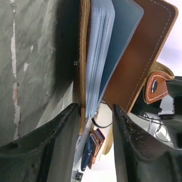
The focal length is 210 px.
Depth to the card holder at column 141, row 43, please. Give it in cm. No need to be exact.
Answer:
The camera is 16 cm from the card holder at column 141, row 43.
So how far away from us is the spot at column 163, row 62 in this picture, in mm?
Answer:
755 mm or so.
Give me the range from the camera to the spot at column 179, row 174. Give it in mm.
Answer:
31 mm or so.
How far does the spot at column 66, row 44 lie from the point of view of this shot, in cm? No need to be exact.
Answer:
The camera is 15 cm from the spot at column 66, row 44.
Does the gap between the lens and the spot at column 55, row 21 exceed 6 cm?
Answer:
yep
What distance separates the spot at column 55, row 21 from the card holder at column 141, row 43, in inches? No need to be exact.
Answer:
3 in or so.
